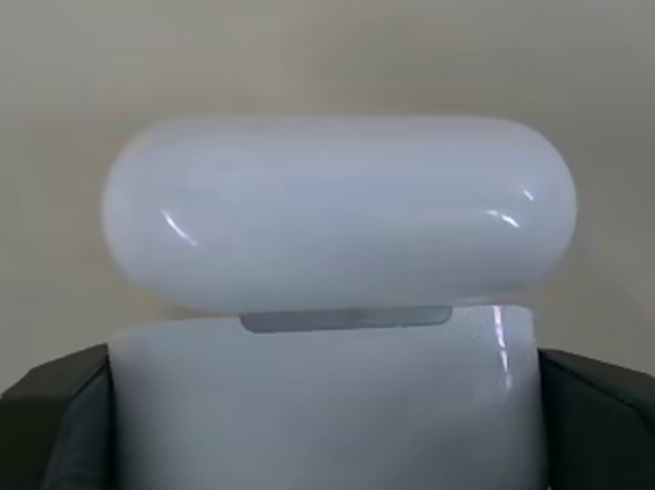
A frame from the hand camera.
Give an estimate of the distance between pixel <382, 120> and the white case located at <325, 450>. Use a full sentence. The vector from pixel <382, 120> to the white case located at <325, 450> has a length of 3.5 cm.
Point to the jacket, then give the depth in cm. I'd need a view that shows the jacket, and this one doesn't.
